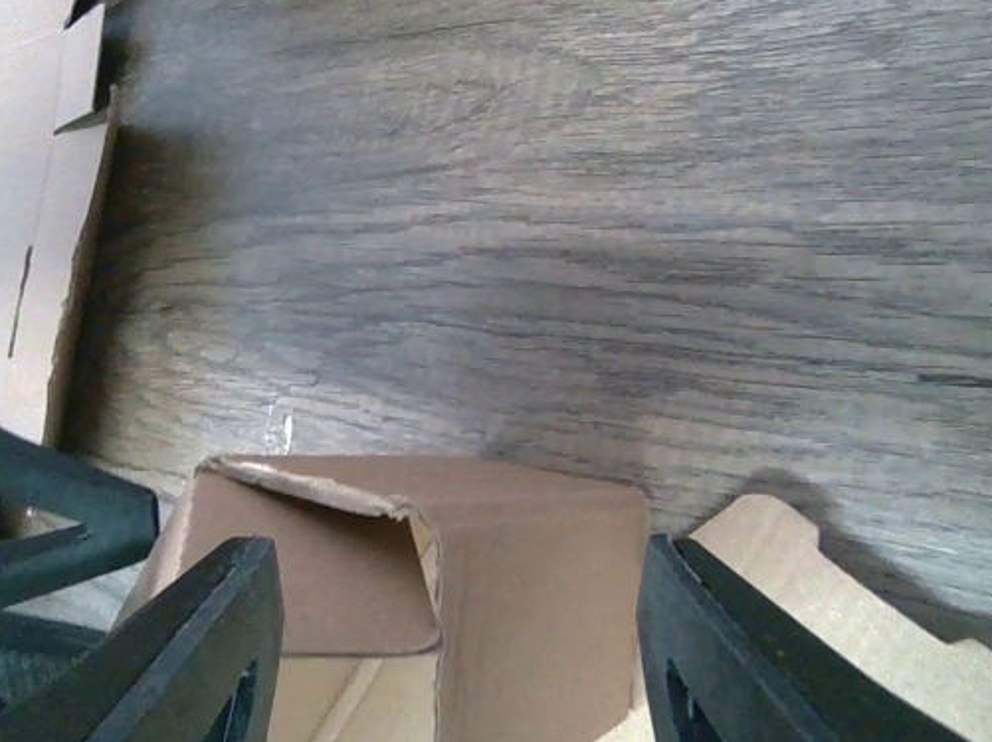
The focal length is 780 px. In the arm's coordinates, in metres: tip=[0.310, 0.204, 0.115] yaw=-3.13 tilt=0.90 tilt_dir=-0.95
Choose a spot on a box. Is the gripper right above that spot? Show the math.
Box: pixel (462, 592)
Spot straight below the gripper: (729, 549)
Offset right in the image ~ -0.016 m
Offset up in the image ~ -0.004 m
Image right, in the arm's axes = (cos(yaw), sin(yaw)) = (cos(-3.13), sin(-3.13)) = (-1.000, -0.012)
Image up, in the arm's axes = (-sin(yaw), cos(yaw)) = (0.012, -1.000)
Move = offset right * image right + offset up * image up = -0.016 * (-1.000, -0.012) + (-0.004) * (0.012, -1.000) = (0.016, 0.004) m
New position = tip + move = (0.310, 0.204) + (0.016, 0.004) = (0.326, 0.208) m
Distance to move = sqrt(0.016**2 + 0.004**2) = 0.016 m
Lined up (within 0.02 m)? 0.016 < 0.02, so yes
